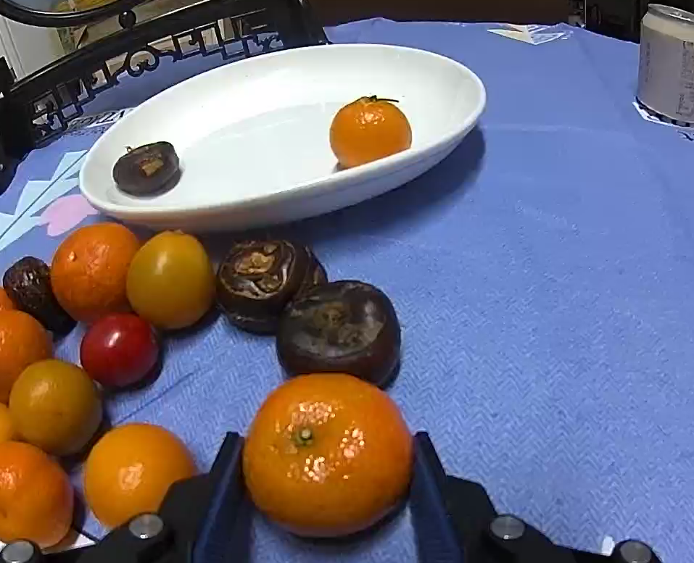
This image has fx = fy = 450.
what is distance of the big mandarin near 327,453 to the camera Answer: 98mm
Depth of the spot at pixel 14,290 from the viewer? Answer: 167mm
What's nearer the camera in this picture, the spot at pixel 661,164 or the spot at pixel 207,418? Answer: the spot at pixel 207,418
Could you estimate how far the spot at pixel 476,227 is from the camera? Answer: 197mm
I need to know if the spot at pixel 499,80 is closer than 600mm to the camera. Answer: yes
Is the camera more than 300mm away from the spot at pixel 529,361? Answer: no
